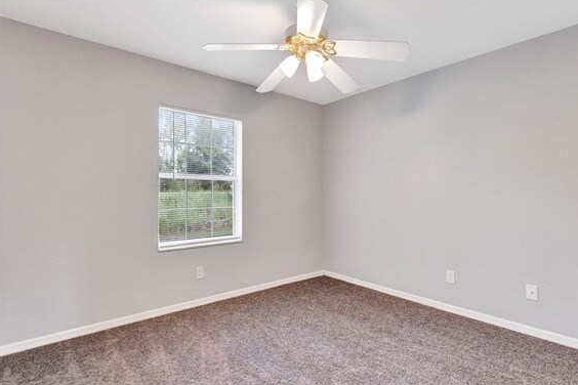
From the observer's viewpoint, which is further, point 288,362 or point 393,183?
point 393,183

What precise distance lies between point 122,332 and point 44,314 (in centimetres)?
55

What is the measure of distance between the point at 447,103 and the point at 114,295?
3485 mm

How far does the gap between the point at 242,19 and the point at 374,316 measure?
270 cm

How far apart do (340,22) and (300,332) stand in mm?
2415

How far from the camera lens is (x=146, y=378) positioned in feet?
6.24

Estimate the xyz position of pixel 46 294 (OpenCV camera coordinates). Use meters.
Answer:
(-1.82, 0.77, 2.36)

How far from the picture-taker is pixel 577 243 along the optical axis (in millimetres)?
2203

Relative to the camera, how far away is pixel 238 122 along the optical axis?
138 inches

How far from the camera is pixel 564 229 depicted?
2262mm

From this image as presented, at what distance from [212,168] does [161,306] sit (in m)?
1.44

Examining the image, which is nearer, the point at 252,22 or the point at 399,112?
the point at 252,22

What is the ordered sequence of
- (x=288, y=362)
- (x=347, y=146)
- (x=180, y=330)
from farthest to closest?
1. (x=347, y=146)
2. (x=180, y=330)
3. (x=288, y=362)

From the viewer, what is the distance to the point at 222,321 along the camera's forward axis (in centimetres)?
276

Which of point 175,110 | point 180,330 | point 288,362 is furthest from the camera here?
point 175,110

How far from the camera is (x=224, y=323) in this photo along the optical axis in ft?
8.92

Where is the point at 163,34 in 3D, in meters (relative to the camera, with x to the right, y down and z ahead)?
(-0.98, -1.23, 2.45)

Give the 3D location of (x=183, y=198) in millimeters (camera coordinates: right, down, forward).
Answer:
(-1057, 58, 3151)

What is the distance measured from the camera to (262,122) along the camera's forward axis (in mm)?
3665

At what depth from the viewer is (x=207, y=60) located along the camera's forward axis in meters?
2.92

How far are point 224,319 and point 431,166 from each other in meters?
2.48

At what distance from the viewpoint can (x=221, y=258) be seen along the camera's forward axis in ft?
10.9

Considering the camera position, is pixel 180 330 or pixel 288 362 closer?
pixel 288 362
